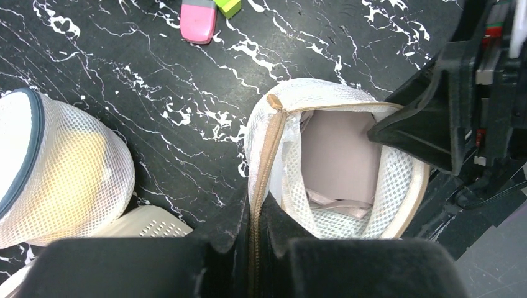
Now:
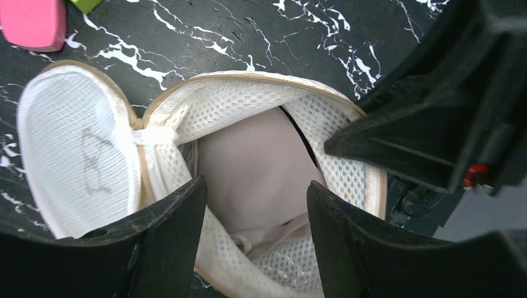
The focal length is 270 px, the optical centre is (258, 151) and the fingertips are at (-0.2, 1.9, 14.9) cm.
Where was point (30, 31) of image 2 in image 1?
[195, 30]
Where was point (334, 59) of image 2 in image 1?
[410, 64]
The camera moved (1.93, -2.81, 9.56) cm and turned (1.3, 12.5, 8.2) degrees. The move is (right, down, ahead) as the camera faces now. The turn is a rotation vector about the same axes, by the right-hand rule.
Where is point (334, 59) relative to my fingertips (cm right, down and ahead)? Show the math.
Same point in image 1: (410, 64)
Lens distortion: small
With the camera's turn undone = (410, 64) rotated by (-1.3, -12.5, -8.2) degrees = (328, 63)
Disparity in x = 328 − 334 = -6 px, too small to triangulate
Depth by eye ≈ 31.6 cm
Right of the camera = (x − centre x) × depth / focal length = (334 − 258) × 31.6 / 270 = 8.9 cm
Down from the camera = (y − centre y) × depth / focal length = (59 − 151) × 31.6 / 270 = -10.8 cm
Offset = (right, down, depth) − fingertips = (8.9, -10.8, 31.6) − (-0.2, 1.9, 14.9) = (9.1, -12.7, 16.7) cm
If I closed now, would that point be between the fingertips? no
